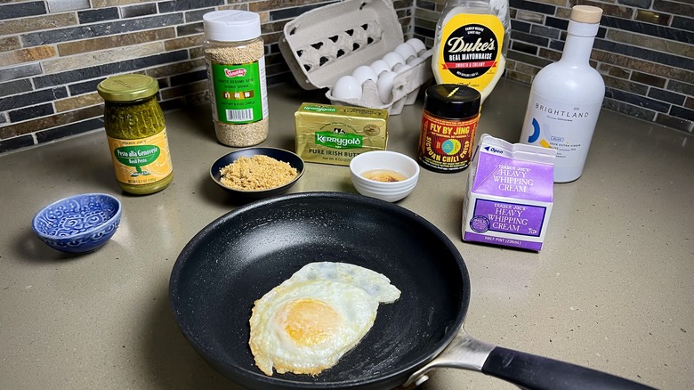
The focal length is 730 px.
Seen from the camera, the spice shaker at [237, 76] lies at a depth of 87.7 cm.
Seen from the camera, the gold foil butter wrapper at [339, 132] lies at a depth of 88.1 cm.
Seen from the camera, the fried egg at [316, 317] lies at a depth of 65.1 cm.
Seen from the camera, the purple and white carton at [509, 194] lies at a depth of 74.1 cm.
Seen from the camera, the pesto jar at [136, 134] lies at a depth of 78.1 cm.
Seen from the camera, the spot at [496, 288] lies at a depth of 71.2 cm.
